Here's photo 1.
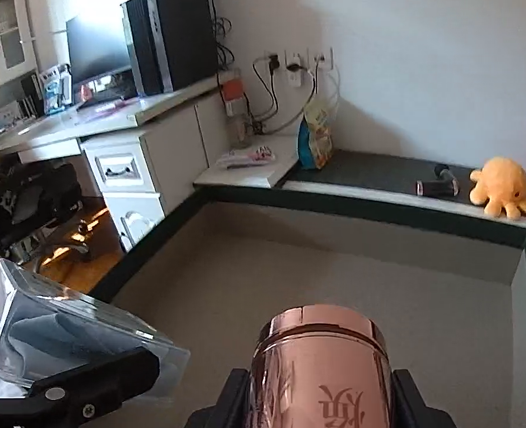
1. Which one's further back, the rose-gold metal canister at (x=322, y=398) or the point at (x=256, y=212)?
The point at (x=256, y=212) is the more distant one.
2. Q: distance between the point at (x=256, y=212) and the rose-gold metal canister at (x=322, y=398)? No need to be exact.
It's about 247 mm.
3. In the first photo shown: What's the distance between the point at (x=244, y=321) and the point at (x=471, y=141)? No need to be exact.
1134 mm
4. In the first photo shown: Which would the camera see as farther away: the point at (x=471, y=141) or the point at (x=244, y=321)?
The point at (x=471, y=141) lies farther out.
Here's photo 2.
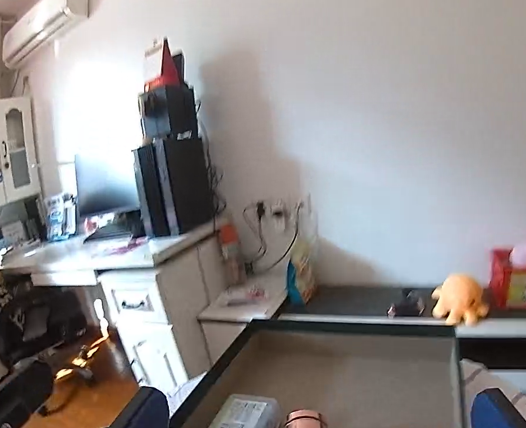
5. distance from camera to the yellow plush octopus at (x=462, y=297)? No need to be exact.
Roughly 1023 mm.
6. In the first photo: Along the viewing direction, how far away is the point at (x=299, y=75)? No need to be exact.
Approximately 1240 mm.
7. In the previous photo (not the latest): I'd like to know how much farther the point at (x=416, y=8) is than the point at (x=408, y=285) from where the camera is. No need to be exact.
696 mm, approximately.
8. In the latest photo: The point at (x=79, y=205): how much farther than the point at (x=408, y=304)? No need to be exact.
657 mm farther.
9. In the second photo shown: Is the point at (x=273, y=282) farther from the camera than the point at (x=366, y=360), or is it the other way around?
It's the point at (x=273, y=282).
